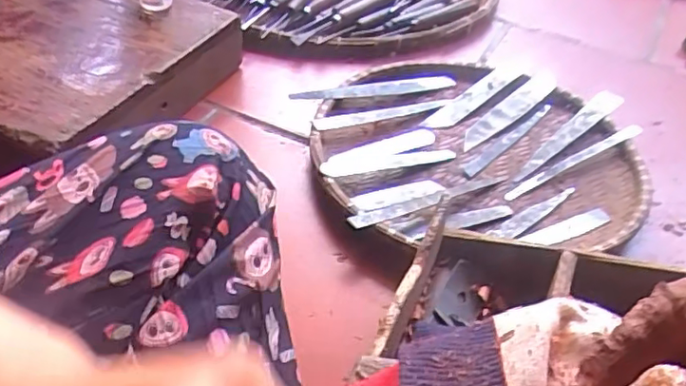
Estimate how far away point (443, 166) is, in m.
0.628
